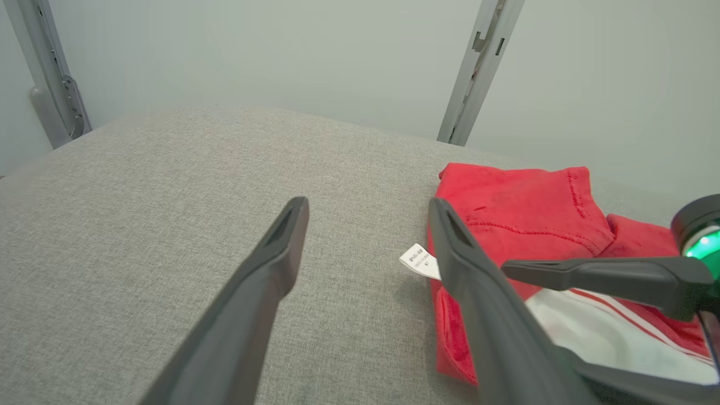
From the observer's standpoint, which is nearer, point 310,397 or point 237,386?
point 237,386

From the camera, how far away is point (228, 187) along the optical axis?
0.275 meters

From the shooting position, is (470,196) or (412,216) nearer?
(470,196)

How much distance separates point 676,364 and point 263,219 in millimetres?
298

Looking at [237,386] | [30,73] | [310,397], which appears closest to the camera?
[237,386]

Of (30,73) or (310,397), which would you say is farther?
(30,73)

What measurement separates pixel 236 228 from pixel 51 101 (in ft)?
2.630

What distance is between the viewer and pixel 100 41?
68.0 cm

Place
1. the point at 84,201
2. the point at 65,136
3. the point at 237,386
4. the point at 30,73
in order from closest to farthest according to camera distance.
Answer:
the point at 237,386 < the point at 84,201 < the point at 30,73 < the point at 65,136

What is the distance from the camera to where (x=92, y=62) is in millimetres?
713

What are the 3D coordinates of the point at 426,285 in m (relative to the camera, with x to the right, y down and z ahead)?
(0.050, 0.061, 0.223)

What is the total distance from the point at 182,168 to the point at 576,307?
0.348 meters

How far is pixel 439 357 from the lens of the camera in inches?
6.53

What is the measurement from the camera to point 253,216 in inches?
9.85

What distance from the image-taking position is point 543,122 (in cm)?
69.6

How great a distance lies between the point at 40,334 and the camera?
0.528 ft

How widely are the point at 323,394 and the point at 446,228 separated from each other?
0.438 feet

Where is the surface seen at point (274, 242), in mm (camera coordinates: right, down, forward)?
(-24, 11, 84)

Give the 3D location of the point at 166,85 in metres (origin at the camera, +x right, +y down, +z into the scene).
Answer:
(-0.491, -0.298, 0.732)

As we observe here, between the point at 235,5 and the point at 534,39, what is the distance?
63.8 cm

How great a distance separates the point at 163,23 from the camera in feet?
2.121

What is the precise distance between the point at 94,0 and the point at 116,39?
0.285ft

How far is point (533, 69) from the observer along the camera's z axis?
631 millimetres
